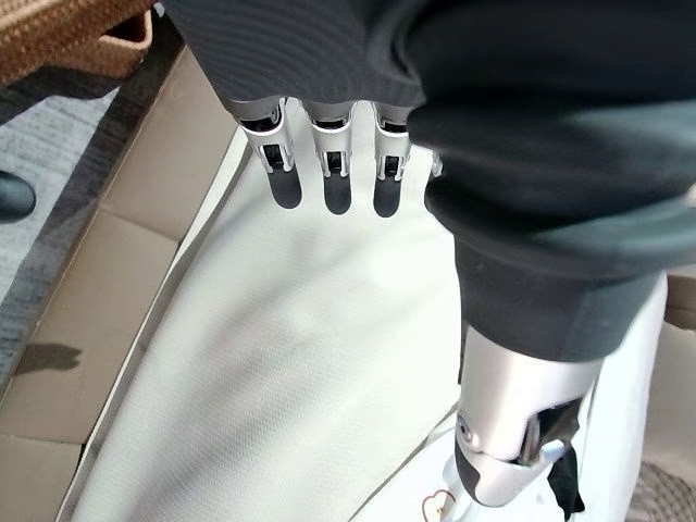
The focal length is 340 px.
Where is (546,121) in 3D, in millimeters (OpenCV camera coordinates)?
(27, -23, 50)

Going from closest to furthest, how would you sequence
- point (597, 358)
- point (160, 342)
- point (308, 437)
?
1. point (597, 358)
2. point (308, 437)
3. point (160, 342)

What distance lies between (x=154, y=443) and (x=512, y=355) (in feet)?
1.118

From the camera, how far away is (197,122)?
15.05 inches

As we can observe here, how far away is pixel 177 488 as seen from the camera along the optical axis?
0.932 feet

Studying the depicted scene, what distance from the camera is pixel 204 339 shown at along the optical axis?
0.322m

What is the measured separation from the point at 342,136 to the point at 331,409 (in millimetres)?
229

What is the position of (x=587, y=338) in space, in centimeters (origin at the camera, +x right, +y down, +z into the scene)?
(4.5, 1.1, 6.8)

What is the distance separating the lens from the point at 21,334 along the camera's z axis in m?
0.453

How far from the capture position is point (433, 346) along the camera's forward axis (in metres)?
0.359

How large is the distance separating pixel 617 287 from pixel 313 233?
0.920 ft

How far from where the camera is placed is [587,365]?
7.2 cm

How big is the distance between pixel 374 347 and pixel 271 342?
3.70 inches

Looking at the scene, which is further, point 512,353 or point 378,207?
point 378,207

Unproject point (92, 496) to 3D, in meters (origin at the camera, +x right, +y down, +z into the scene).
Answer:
(-0.249, 0.202, 0.320)

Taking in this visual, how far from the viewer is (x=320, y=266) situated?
31.6 cm

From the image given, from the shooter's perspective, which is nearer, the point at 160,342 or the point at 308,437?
the point at 308,437

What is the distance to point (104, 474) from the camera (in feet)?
1.067

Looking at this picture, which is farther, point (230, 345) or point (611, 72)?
point (230, 345)

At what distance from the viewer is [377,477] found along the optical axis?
0.328 metres

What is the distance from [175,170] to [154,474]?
0.295 m

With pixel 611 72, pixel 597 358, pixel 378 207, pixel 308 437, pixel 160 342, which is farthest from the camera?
pixel 160 342

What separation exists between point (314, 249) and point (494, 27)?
0.279 meters
